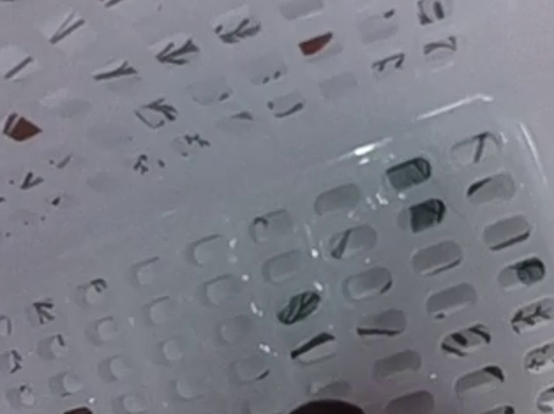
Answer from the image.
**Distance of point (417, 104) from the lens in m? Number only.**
0.122

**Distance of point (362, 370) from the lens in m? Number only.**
0.129

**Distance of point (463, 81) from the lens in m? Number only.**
0.117

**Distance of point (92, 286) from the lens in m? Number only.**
0.144

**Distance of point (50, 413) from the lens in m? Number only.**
0.144

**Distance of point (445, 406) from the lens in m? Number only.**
0.124

